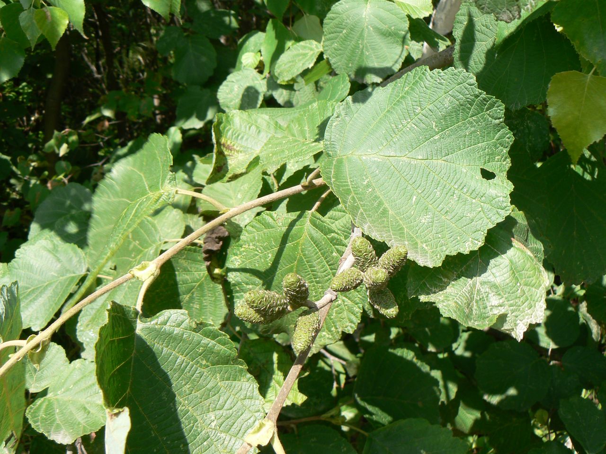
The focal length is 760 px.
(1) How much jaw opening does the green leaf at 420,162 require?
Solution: 8.6 cm
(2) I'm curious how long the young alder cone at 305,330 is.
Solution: 1.8 cm
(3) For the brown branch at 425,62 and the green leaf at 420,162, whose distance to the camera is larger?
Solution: the brown branch
